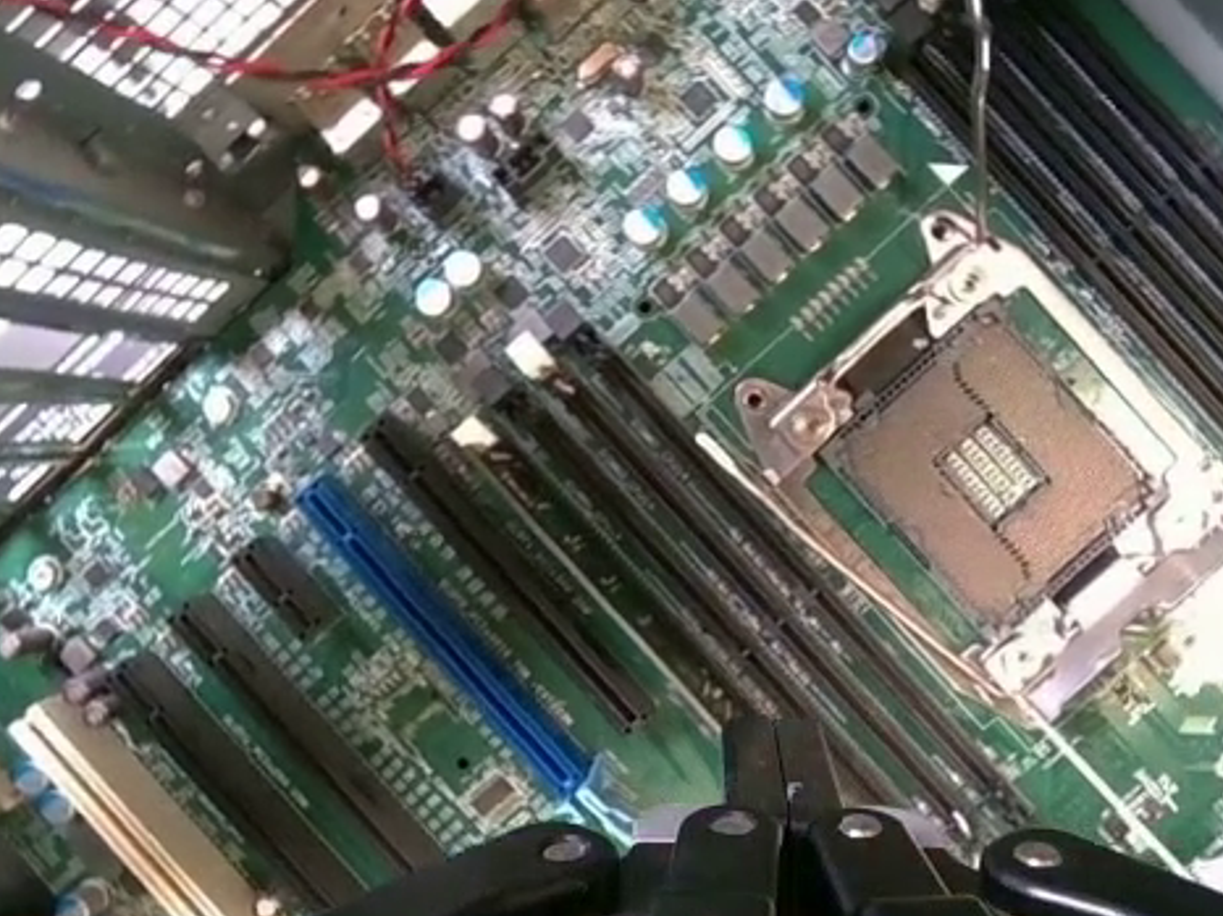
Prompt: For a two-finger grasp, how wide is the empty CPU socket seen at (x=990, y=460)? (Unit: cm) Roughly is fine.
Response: approx. 6 centimeters

